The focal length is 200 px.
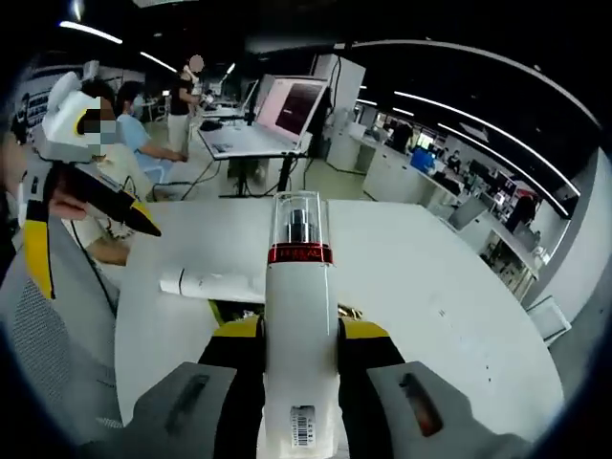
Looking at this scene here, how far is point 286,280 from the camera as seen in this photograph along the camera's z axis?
97 mm

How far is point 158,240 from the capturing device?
1.097 feet

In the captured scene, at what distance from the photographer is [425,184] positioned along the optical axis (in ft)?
7.492

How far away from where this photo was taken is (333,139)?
3620 millimetres

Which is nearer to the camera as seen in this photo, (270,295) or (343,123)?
(270,295)

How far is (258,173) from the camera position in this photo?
205.4 centimetres

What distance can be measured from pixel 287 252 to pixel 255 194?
195.5 centimetres

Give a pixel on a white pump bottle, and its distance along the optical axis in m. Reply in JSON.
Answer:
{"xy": [299, 325], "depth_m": 0.087}

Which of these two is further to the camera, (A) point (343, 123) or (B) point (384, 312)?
(A) point (343, 123)

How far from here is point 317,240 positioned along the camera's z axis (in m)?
0.110

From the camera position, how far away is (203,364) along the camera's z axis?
5.7cm

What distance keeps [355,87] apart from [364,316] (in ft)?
16.160

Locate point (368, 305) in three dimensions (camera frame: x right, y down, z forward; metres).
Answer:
(0.121, 0.139, 0.343)

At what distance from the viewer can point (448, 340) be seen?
289mm

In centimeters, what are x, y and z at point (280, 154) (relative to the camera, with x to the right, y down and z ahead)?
(-6.4, -21.7, 54.9)

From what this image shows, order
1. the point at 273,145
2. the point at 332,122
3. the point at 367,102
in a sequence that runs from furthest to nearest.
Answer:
the point at 367,102 > the point at 332,122 > the point at 273,145

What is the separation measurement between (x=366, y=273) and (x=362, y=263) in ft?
0.107

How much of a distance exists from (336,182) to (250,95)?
2261 millimetres
